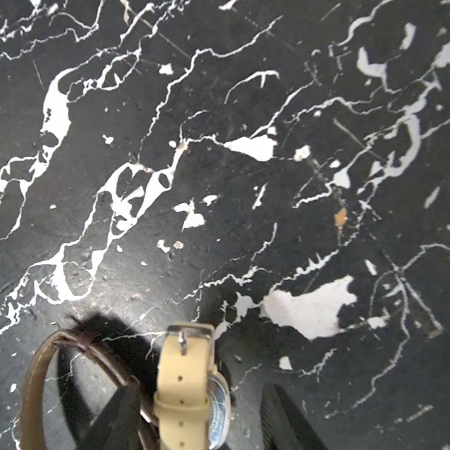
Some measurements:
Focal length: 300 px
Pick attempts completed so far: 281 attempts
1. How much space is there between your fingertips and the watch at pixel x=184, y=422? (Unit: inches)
Close to 0.3 in.
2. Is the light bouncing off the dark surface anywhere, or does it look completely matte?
Yes, the polished surface shows a soft, hazy reflection of light.
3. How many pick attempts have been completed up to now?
So far, 281 attempts have been completed.
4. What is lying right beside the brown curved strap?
A watch with a cream-coloured strap is next to the brown one.
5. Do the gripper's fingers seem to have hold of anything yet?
Nothing visibly gripped
